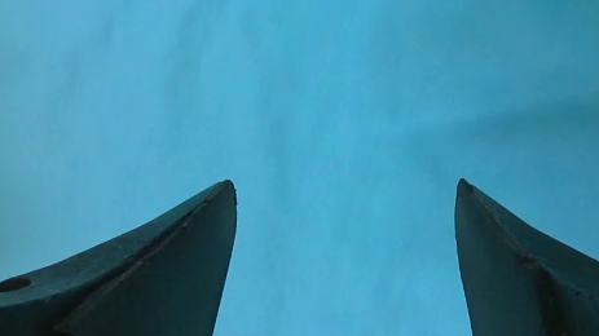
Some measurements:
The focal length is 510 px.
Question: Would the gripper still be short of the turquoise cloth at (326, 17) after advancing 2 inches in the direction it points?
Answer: Yep.

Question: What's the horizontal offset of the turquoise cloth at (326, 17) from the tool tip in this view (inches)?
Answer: Looks like 0.5 inches left.

